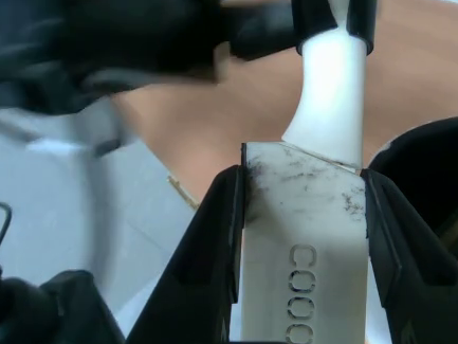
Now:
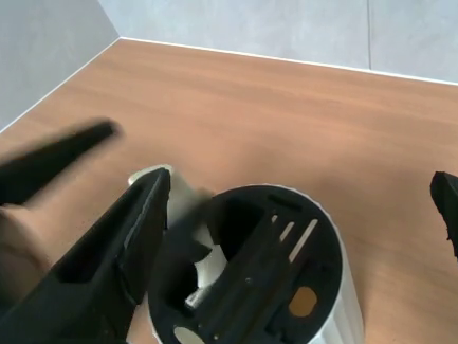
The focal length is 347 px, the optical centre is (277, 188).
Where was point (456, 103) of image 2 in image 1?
out of view
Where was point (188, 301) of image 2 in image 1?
hidden
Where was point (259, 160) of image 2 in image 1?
[411, 109]
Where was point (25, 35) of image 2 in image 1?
out of view
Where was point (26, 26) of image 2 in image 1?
out of view
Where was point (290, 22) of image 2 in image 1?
out of view
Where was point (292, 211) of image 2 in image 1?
out of view
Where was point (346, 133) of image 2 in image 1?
out of view
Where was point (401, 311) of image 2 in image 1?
out of view
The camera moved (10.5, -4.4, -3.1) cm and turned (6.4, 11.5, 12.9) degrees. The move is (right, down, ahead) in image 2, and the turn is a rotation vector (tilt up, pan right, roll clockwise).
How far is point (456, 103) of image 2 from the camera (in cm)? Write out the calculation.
Same point in image 1: out of view, so can't triangulate
Estimated depth ≈ 59.0 cm
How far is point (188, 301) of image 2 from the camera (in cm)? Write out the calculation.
Same point in image 1: hidden, so can't triangulate
Estimated depth ≈ 24.3 cm
